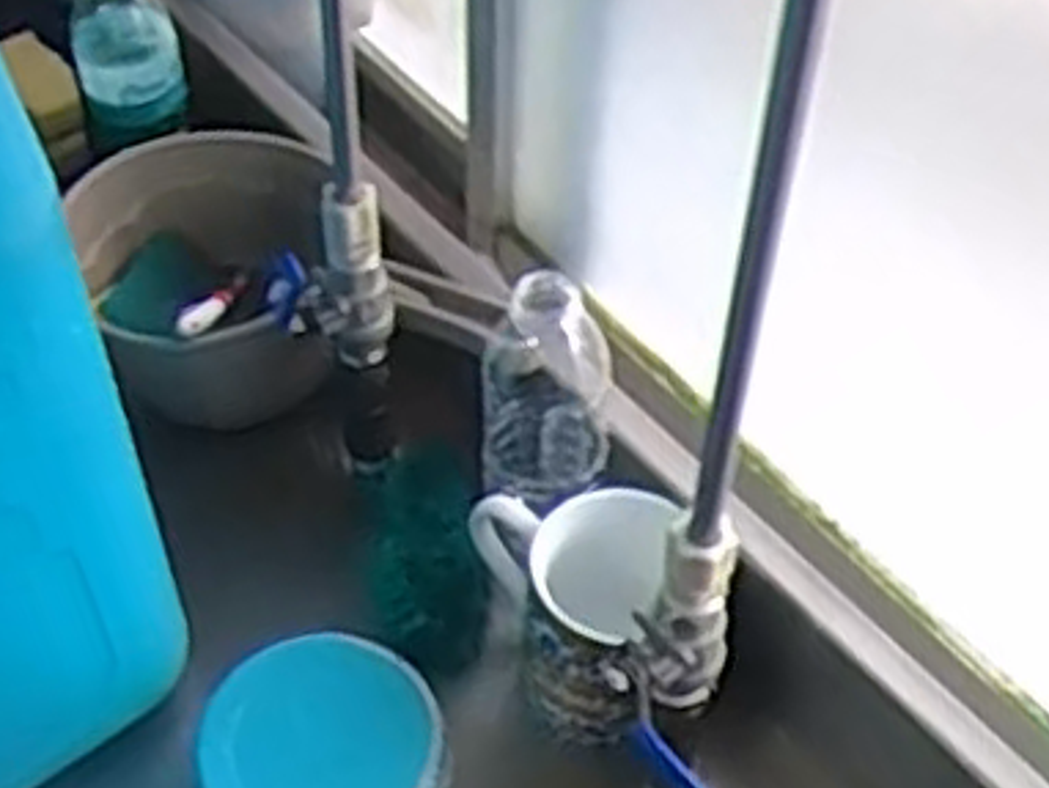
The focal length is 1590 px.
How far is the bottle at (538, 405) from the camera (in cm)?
75.2
